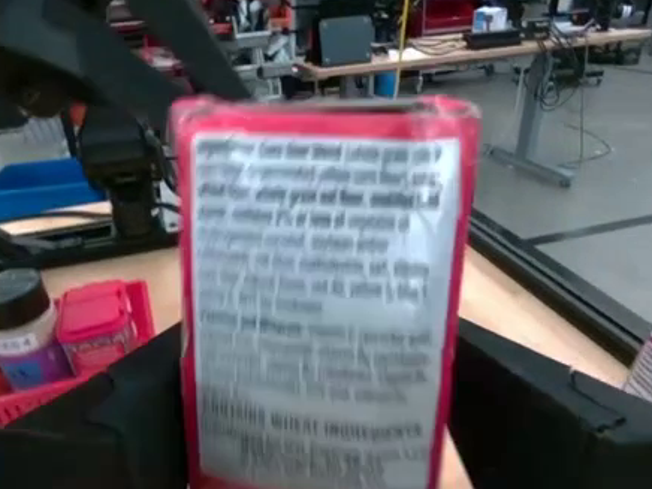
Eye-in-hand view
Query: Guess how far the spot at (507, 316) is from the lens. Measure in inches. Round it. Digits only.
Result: 18
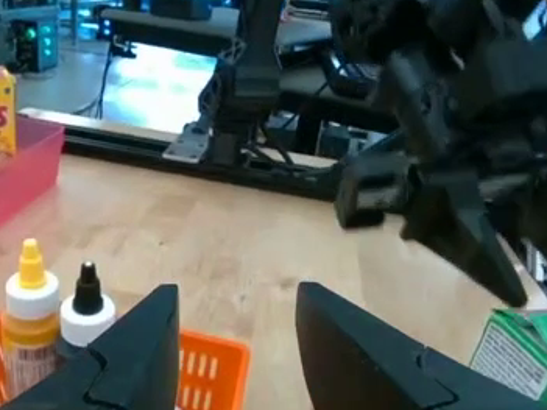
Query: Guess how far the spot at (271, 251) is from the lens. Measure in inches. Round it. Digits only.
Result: 21
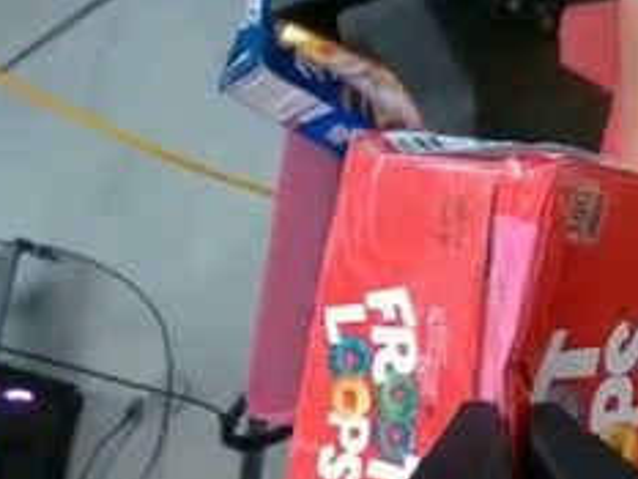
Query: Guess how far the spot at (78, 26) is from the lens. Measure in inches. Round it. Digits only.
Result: 147
